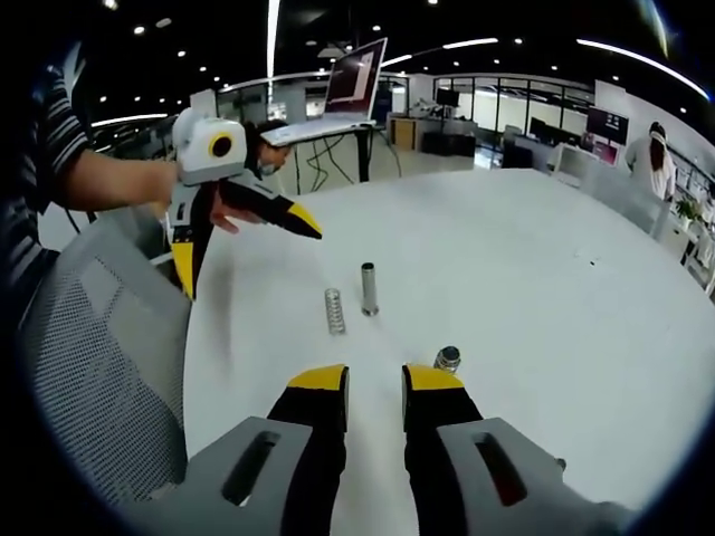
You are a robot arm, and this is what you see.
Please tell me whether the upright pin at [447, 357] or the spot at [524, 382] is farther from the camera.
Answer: the spot at [524, 382]
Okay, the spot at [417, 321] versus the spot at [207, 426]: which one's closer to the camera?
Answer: the spot at [207, 426]
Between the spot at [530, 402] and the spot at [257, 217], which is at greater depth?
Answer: the spot at [257, 217]
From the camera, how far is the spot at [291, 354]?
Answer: 19.6cm
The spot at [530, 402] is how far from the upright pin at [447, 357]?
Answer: 10.4cm
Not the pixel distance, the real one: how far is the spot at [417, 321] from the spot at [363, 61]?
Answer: 67.3cm
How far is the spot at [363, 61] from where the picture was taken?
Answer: 47.9cm
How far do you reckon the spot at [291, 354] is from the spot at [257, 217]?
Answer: 14.4cm
